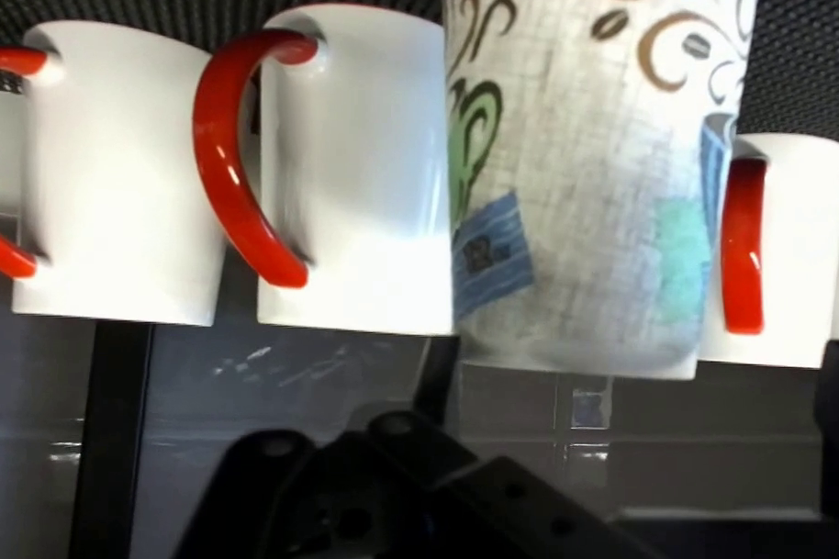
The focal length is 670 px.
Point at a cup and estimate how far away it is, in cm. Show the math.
Position in the image: (592, 169)
Opposite edges: (450, 168), (727, 168)
Size in pixels = 727 - 450 = 277 px
Real size: about 6.2 cm
Depth = focal length * real size / size in pixels = 670 * 6.2 / 277 = 15.0 cm
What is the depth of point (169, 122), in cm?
26.3
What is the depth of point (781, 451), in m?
0.545
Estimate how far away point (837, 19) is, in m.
0.210
